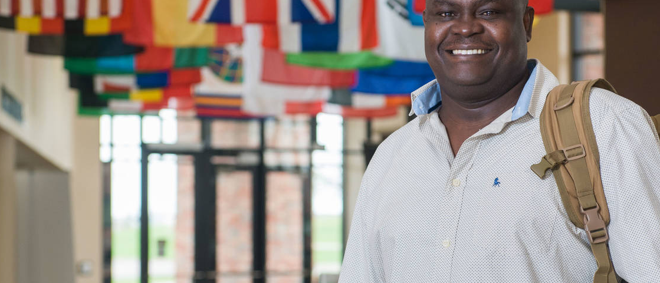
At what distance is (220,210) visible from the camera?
16.0 metres

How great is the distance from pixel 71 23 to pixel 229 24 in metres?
1.92

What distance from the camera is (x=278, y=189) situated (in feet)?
53.6

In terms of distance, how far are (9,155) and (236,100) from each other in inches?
129

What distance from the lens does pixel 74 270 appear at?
541 inches

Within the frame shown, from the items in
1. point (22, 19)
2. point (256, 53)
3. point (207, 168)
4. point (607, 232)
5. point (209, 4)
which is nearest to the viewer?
point (607, 232)

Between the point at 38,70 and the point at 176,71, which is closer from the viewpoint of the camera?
the point at 176,71

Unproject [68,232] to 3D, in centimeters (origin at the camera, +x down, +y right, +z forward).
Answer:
(117, -337, 1367)

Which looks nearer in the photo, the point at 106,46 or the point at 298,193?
the point at 106,46

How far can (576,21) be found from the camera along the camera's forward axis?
44.8 ft

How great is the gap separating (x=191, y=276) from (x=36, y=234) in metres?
2.88

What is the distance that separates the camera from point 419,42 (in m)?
6.24

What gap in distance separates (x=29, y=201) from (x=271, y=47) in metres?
8.32

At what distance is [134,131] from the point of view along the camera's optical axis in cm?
1581

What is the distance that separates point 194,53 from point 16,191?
4.97m

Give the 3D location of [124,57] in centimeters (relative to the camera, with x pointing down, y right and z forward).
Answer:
(-66, -162, 832)

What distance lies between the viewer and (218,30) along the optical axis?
627 cm

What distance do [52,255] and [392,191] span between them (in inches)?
485

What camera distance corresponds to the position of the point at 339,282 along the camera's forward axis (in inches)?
79.5

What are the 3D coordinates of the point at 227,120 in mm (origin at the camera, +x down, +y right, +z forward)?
(-328, -1601, 16436)

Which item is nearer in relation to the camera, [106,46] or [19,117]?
[106,46]

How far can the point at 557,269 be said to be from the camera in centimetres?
167

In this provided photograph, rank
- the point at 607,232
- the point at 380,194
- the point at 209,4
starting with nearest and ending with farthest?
1. the point at 607,232
2. the point at 380,194
3. the point at 209,4
